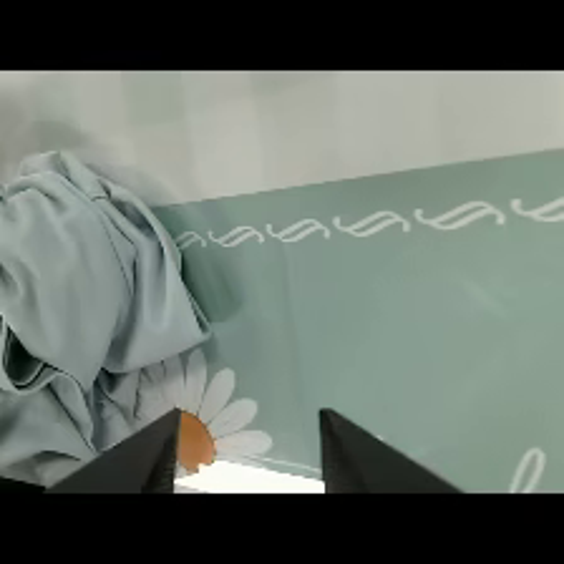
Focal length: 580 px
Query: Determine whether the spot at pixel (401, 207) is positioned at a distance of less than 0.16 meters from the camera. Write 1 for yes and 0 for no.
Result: 0
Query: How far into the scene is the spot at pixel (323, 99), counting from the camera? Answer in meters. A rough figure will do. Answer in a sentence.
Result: The estimated depth of the spot at pixel (323, 99) from the camera is 0.23 meters.
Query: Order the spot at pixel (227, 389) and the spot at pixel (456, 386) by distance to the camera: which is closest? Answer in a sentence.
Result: Of the spot at pixel (456, 386) and the spot at pixel (227, 389), the one nearer the lens is the spot at pixel (456, 386).
